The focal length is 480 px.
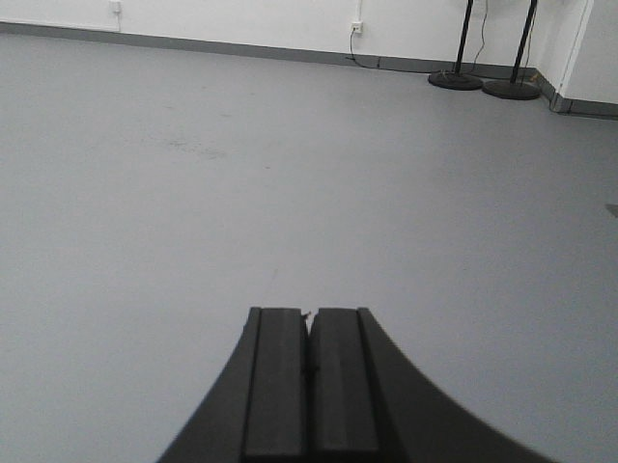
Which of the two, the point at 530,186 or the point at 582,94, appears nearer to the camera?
the point at 530,186

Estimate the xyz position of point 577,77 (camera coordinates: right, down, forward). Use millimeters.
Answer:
(1653, -846, 2941)

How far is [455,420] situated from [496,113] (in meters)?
3.233

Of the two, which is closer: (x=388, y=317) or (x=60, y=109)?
(x=388, y=317)

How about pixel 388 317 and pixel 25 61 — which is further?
pixel 25 61

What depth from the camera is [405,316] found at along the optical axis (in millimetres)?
1400

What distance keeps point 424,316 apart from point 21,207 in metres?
1.526

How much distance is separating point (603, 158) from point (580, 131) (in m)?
0.391

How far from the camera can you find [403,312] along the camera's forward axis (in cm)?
141.6

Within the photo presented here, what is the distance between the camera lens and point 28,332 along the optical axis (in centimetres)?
128.5

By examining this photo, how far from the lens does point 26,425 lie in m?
1.054

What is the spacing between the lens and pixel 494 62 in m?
3.643

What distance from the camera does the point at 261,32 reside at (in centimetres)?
392.8

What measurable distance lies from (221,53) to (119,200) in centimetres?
253.5

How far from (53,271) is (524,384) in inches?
55.09

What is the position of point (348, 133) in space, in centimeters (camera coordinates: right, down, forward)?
(22.3, -45.5, 263.6)

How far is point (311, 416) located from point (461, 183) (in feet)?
7.152

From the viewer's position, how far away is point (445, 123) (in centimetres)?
282.1

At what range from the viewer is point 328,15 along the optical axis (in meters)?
3.761

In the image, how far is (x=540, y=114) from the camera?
9.970 feet

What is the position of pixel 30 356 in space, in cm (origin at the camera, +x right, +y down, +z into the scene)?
(-70.0, 35.7, 121.6)

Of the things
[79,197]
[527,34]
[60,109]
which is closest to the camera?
[79,197]

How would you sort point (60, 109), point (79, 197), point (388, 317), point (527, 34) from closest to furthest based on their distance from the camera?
point (388, 317) < point (79, 197) < point (60, 109) < point (527, 34)
